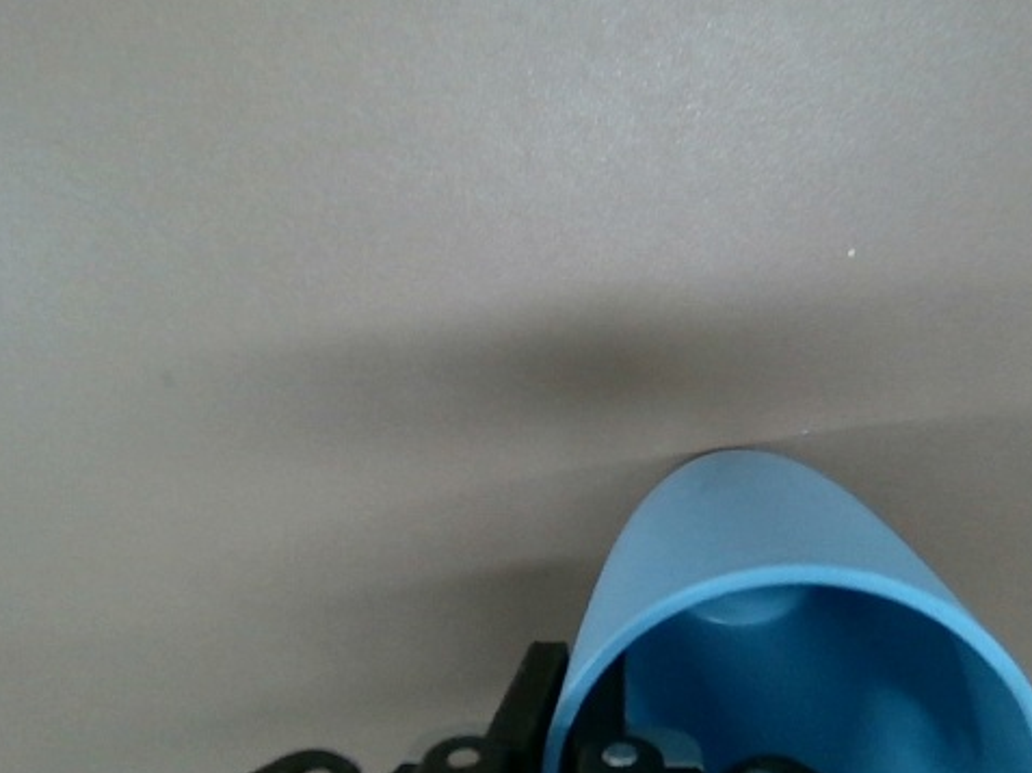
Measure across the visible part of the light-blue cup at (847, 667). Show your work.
Real span ≈ 6.7 cm
Edge pixels: (570, 667), (1017, 667)
Span in the image = 1017 - 570 = 447 px
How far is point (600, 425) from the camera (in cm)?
21.8
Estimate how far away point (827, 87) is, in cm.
19.9
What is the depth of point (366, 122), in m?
0.204
